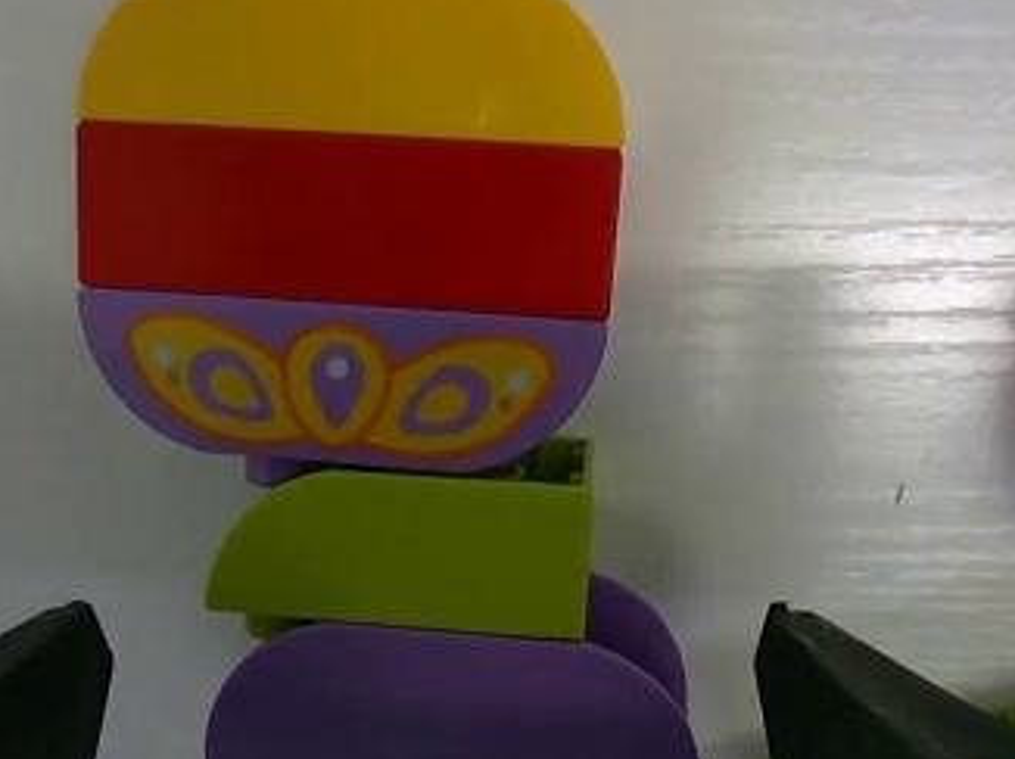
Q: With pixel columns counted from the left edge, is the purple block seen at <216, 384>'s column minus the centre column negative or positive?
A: negative
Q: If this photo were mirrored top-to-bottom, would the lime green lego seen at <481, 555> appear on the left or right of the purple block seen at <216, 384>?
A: right
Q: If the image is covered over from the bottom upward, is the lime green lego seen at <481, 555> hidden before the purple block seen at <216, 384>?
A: yes
